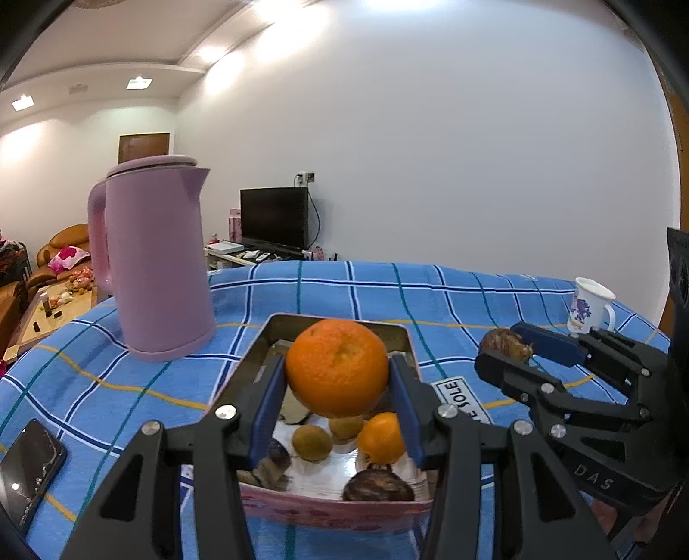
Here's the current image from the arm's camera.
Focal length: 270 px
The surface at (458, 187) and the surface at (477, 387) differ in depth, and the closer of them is the surface at (477, 387).
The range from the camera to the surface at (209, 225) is 278.4 cm.
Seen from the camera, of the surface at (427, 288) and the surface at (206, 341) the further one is the surface at (427, 288).
